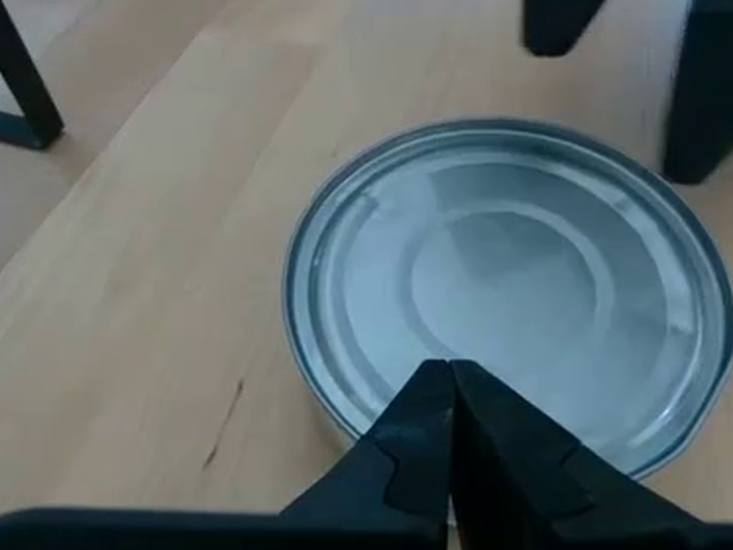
How far into the scene is the point at (568, 293), counting from the camera? (Unit: inches)
Answer: ~4.8 inches
which one closer to camera, the point at (655, 378) or the point at (511, 167)?
Answer: the point at (655, 378)
distance camera the point at (439, 397)
(Unit: inches)
Answer: ~3.5 inches
